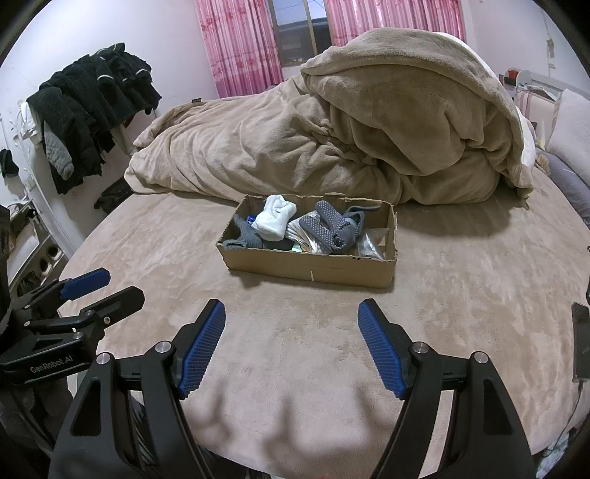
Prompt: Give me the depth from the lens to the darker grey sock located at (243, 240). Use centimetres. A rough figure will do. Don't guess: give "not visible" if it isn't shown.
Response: 32

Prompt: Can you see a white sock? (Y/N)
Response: Y

